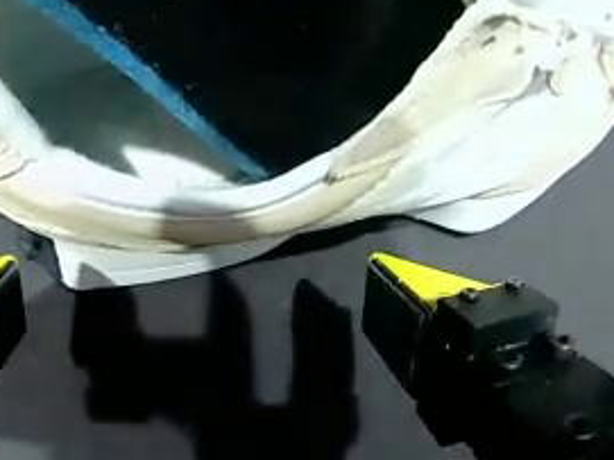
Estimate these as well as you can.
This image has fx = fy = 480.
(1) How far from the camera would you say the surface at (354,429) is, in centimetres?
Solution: 17.5 centimetres.
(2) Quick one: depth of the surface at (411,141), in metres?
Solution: 0.094 metres.
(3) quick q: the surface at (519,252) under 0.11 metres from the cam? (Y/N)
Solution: N.
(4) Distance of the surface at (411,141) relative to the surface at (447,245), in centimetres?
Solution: 10.8 centimetres.
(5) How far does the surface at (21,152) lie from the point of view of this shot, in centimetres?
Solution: 7.6 centimetres.
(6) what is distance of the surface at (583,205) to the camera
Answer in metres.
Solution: 0.208 metres.
